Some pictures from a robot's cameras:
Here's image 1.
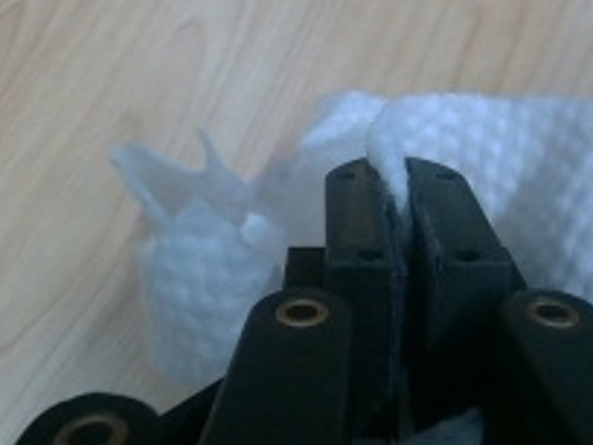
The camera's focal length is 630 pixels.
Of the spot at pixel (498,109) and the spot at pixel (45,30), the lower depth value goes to the spot at pixel (498,109).
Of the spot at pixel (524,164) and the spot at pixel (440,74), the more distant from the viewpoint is the spot at pixel (440,74).
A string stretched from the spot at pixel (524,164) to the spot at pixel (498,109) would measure fourteen millimetres.
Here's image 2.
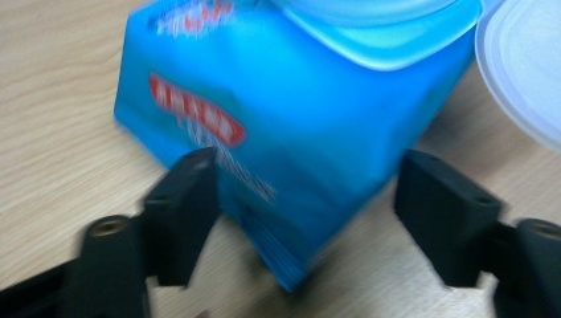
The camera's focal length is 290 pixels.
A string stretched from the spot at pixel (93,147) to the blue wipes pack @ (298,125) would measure one hundred twenty-four millimetres.
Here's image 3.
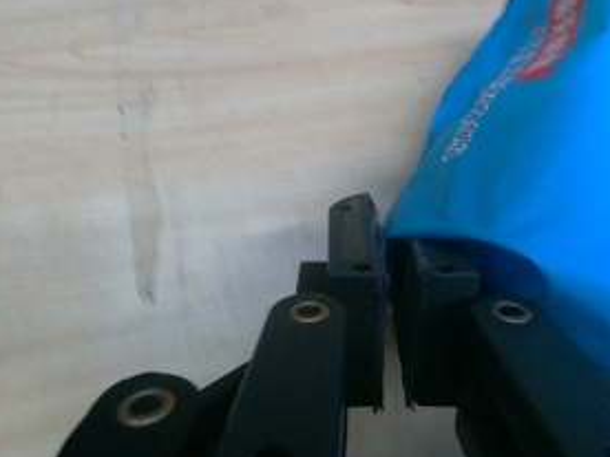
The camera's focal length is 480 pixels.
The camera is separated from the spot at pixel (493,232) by seventy-seven millimetres.
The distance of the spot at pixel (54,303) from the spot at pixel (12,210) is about thirty-four millimetres.
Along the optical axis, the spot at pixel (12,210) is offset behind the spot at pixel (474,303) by seventy-one millimetres.
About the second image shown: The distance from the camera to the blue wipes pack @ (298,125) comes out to ninety-one millimetres.
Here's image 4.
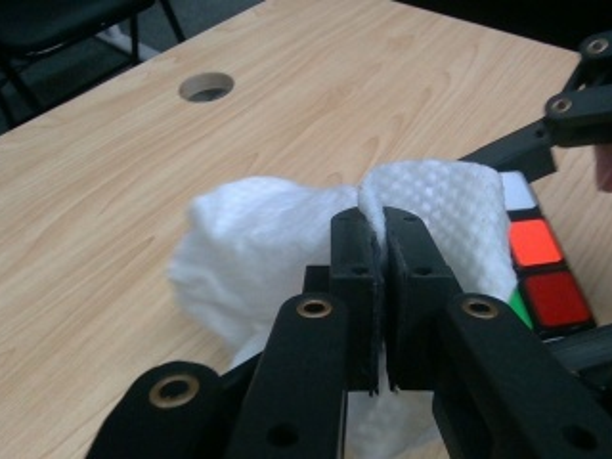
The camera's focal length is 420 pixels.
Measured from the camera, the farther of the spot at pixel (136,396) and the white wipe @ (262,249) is the white wipe @ (262,249).
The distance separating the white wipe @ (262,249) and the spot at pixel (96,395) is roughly one hundred forty-seven millimetres.
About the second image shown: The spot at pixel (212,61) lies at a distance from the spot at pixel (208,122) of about twenty-one millimetres.
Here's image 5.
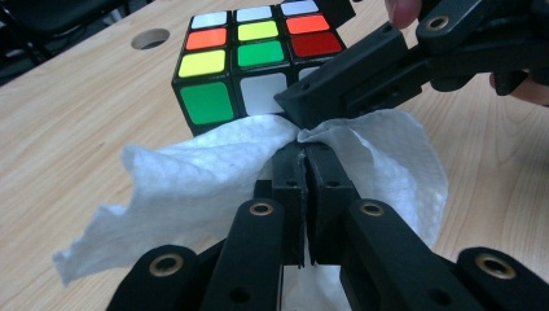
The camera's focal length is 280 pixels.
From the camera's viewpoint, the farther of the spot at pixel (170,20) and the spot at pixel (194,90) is the spot at pixel (170,20).
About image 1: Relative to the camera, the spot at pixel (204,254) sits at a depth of one hundred thirty-two millimetres.
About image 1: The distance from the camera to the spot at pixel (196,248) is one hundred thirty-three millimetres.
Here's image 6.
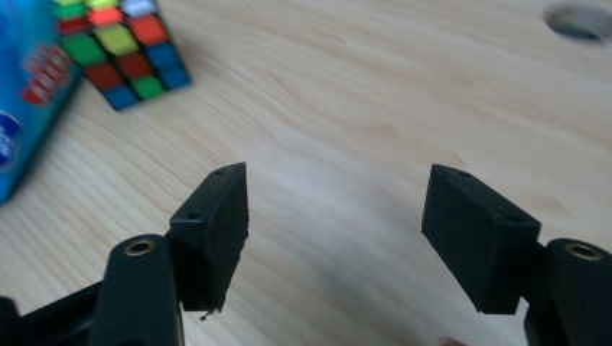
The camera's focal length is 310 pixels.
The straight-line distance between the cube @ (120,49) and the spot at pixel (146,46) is fourteen millimetres.
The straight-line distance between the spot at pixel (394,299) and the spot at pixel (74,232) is one hundred sixty-five millimetres.
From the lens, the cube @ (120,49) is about one hundred eighty-four millimetres away.
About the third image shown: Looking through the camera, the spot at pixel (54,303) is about one hundred thirty-one millimetres away.
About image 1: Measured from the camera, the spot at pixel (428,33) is two hundred twenty-three millimetres away.
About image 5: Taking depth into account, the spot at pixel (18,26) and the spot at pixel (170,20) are eight hundred twenty-seven millimetres apart.
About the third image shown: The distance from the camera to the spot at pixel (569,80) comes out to seventy-eight millimetres.
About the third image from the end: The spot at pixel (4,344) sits two hundred thirty-two millimetres from the camera.
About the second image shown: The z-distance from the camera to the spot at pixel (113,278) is fifty-one millimetres.
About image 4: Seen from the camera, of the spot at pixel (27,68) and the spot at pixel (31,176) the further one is the spot at pixel (27,68).
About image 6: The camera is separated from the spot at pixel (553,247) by sixty-six millimetres.
